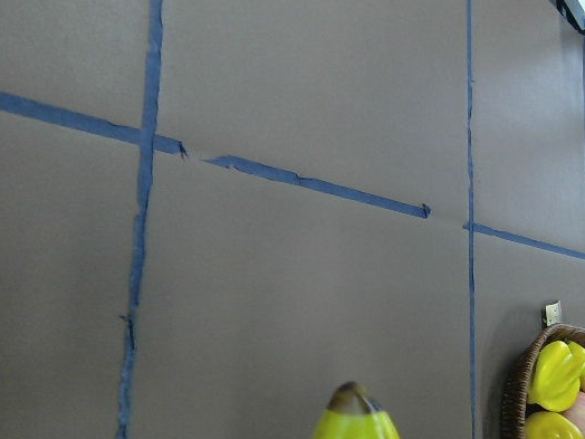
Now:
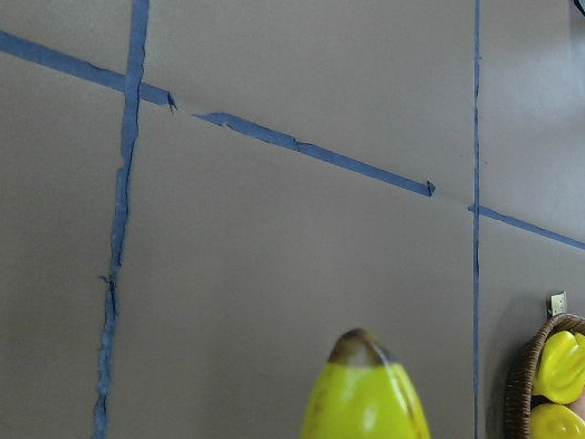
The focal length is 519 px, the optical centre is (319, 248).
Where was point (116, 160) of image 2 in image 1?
[133, 208]
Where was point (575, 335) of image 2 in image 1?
[569, 344]
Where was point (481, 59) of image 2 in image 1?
[474, 82]
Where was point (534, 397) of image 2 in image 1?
[529, 405]
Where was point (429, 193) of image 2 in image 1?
[425, 215]
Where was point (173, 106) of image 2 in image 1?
[184, 154]
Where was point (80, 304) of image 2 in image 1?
[104, 342]
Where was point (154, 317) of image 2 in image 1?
[170, 350]
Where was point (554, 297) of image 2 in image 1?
[548, 307]
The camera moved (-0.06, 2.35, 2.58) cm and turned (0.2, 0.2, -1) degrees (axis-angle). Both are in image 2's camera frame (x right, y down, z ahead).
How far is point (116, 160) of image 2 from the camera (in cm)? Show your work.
In image 1: (133, 208)
Lens distortion: small
Corrected for the turn = (133, 208) rotated by (-0.2, -0.2, 1) degrees = (132, 207)
Disparity in y = 207 − 160 = 47 px
Pixels from centre = 207 − 248 = -41 px
Depth = (focal length × move down − pixels from centre × move ahead) / disparity = (519 × 2.35 − (-41) × 2.58) / 47 = (1219.65 − (-105.78)) / 47 = 1325.43 / 47 = 28.2 cm
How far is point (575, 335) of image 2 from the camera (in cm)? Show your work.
In image 1: (569, 344)
Lens distortion: small
Corrected for the turn = (569, 344) rotated by (-0.2, -0.2, 1) degrees = (565, 350)
Disparity in y = 350 − 335 = 15 px
Pixels from centre = 350 − 248 = 102 px
Depth = (focal length × move down − pixels from centre × move ahead) / disparity = (519 × 2.35 − 102 × 2.58) / 15 = (1219.65 − 263.16) / 15 = 956.49 / 15 = 63.8 cm
